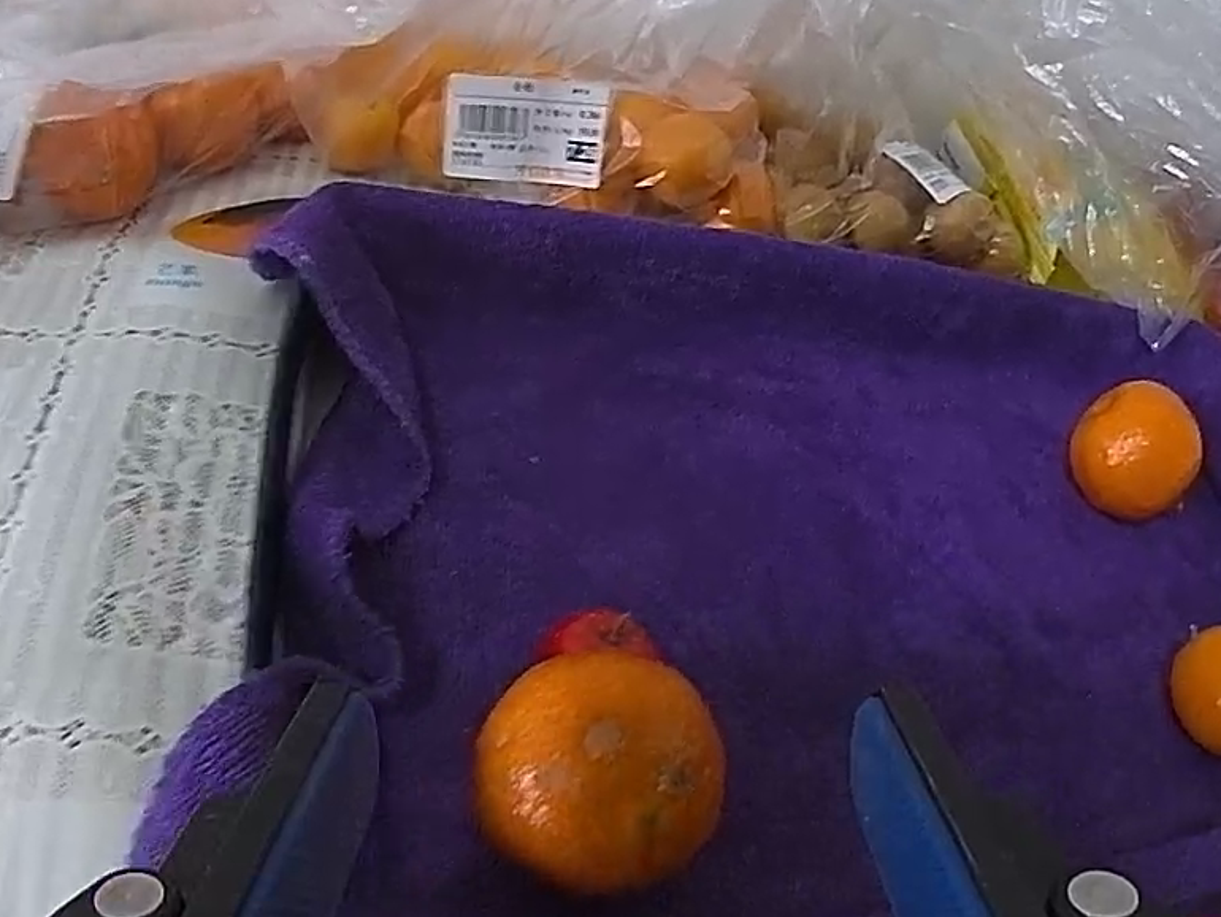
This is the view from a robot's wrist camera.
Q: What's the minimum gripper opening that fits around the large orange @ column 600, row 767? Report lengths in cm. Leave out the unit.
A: 4.0
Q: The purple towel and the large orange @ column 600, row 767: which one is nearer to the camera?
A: large orange
